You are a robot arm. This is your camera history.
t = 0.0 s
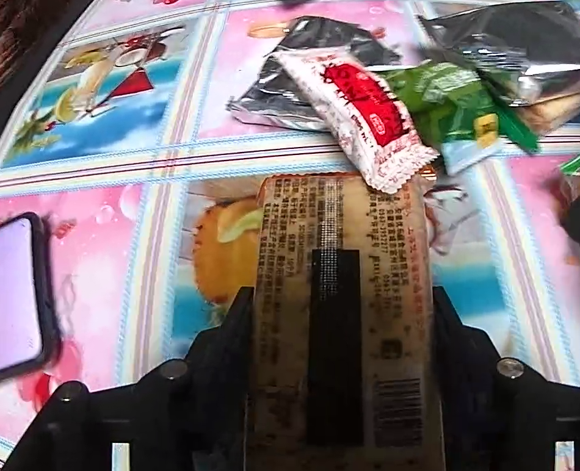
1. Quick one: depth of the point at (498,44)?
13.4 cm.
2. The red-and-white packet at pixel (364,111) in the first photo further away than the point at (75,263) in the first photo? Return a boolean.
False
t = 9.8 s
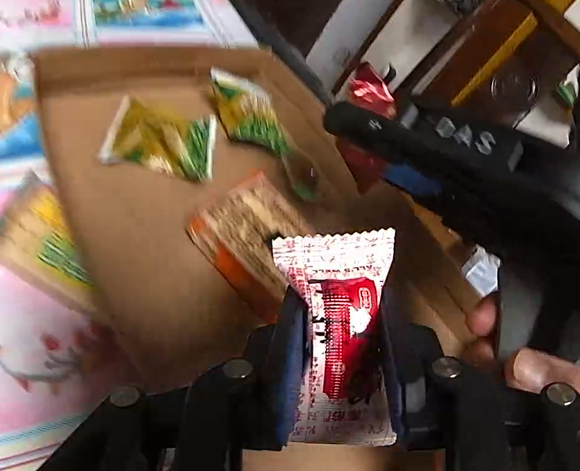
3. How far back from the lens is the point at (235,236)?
18.7 cm.
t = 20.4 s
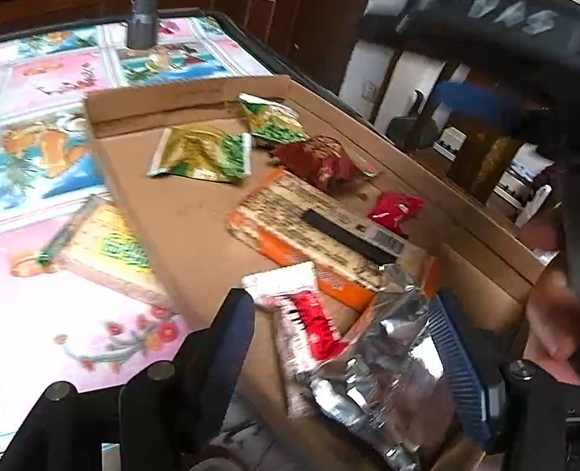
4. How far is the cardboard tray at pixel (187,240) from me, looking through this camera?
20.9 cm.
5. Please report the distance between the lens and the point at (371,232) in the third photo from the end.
11.9 cm.
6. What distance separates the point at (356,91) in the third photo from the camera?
169.3 cm.
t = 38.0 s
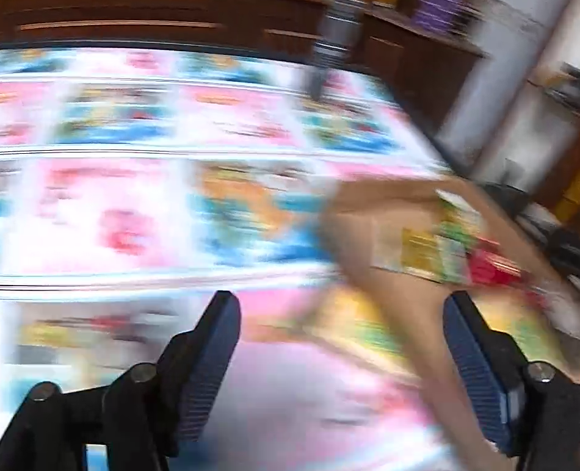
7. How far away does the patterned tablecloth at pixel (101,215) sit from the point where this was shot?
27.4 cm.
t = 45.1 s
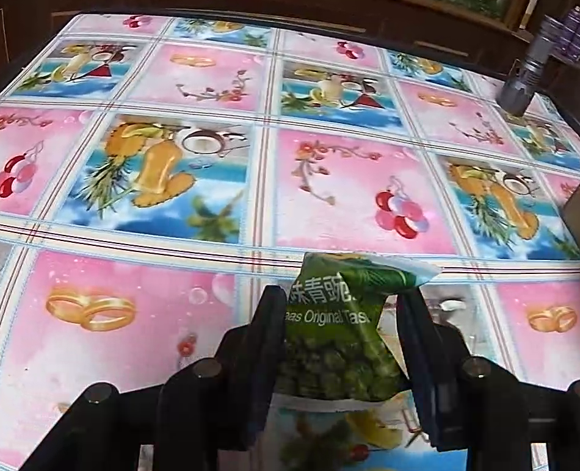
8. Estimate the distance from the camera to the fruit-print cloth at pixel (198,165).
26.5 cm.
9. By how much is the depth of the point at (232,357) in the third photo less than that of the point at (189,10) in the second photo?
26.0 cm.
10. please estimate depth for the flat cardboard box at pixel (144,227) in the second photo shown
18.7 cm.
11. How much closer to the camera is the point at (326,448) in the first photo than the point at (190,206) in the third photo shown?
13.9 cm.
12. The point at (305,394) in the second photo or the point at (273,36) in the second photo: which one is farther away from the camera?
The point at (273,36) in the second photo.
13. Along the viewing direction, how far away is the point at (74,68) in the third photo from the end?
36.5 cm.
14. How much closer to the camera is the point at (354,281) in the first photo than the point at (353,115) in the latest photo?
23.9 cm.
